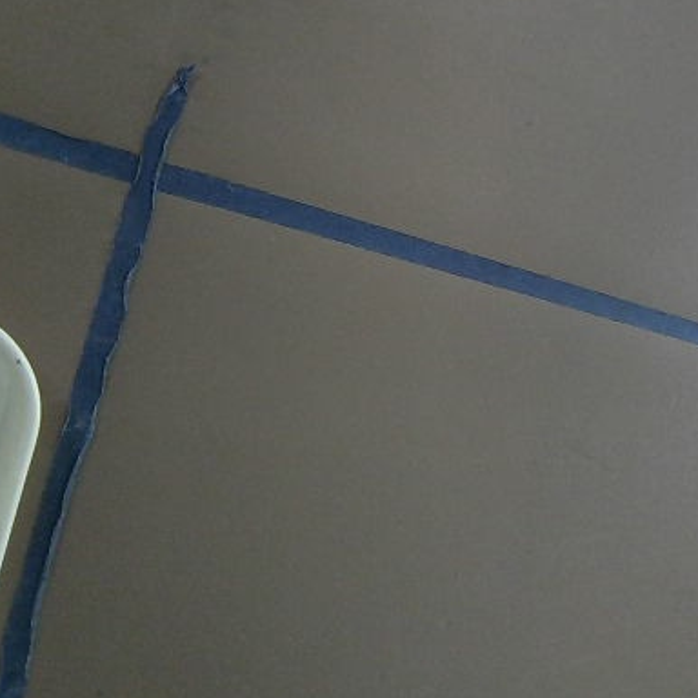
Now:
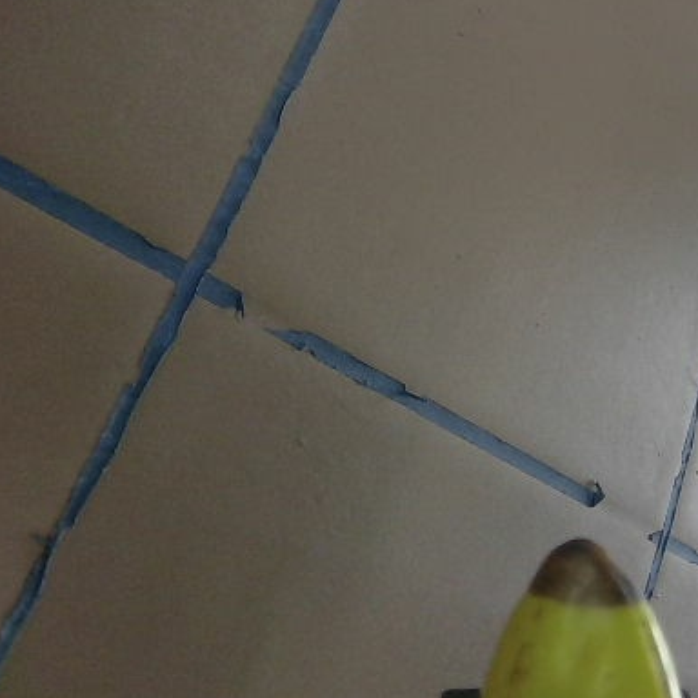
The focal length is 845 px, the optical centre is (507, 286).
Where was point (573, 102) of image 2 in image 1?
out of view
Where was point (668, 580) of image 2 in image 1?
out of view
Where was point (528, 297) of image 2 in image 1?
out of view
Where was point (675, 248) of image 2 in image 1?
out of view
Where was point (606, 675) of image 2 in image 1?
out of view
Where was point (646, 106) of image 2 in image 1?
out of view
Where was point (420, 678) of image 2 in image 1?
out of view
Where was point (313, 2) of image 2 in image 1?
out of view
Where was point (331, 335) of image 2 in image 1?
out of view
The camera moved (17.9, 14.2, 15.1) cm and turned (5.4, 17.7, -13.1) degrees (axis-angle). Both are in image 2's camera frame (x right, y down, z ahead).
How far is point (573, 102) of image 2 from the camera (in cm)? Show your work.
In image 1: out of view, so can't triangulate
Depth by eye: about 52.1 cm
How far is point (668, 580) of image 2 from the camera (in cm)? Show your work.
In image 1: out of view, so can't triangulate
Depth by eye: about 60.1 cm
